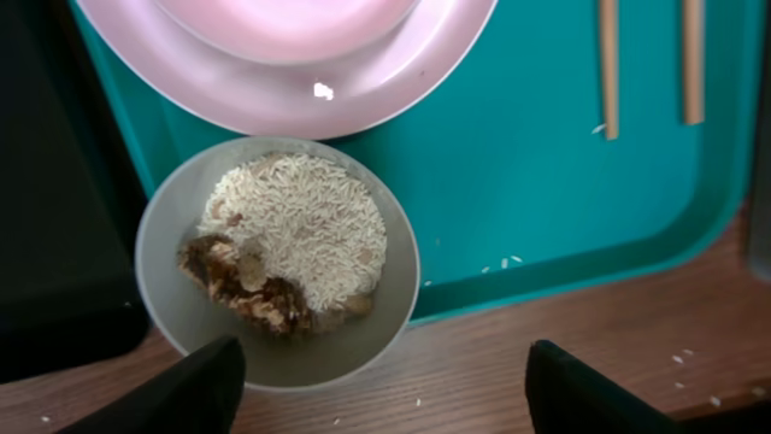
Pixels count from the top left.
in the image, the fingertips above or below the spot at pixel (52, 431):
above
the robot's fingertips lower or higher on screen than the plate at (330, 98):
lower
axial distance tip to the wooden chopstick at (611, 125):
135mm
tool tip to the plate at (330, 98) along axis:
116mm
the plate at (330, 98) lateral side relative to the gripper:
left
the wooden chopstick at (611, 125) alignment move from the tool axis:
right by 119mm, then up by 26mm
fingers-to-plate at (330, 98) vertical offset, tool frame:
up by 42mm
